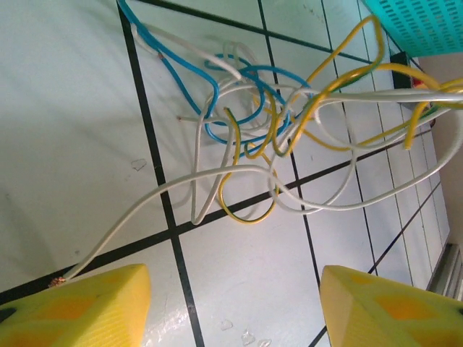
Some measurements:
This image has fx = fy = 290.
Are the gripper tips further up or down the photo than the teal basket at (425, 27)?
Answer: down
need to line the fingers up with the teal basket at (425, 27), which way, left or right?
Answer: right
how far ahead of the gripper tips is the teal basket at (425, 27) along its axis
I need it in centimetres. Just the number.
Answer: 33.7
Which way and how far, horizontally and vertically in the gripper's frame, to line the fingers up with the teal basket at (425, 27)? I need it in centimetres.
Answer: right by 24.3; up by 8.1
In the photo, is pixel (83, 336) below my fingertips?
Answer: yes
